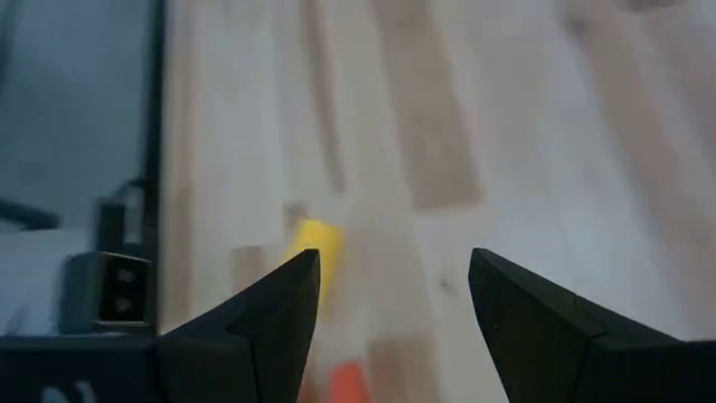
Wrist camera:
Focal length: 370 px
**In which lateral direction, left or right, does the orange block at [349, 387] sit relative to the gripper? Answer in a sentence.**
I'd say left.

**How much further along its pointing direction must the tool tip go to reach the level of the orange block at [349, 387]? Tell me briefly.**
Around 1.8 inches forward.

